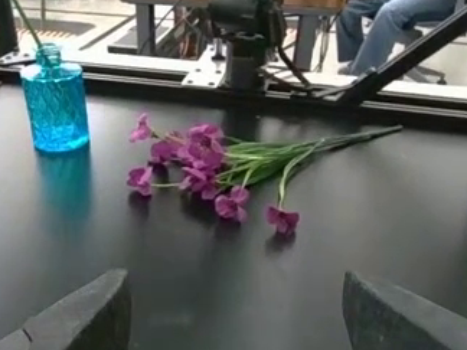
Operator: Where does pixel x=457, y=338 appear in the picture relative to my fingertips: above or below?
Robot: Pixel x=457, y=338 appears below the fingertips in the picture.
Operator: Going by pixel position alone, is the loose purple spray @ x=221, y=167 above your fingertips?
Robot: Yes.
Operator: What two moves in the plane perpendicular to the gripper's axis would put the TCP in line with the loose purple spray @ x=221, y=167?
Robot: Move the gripper 0.009 m to the right and 0.059 m down.
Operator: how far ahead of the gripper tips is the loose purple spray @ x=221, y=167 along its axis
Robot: Looks like 0.349 m.
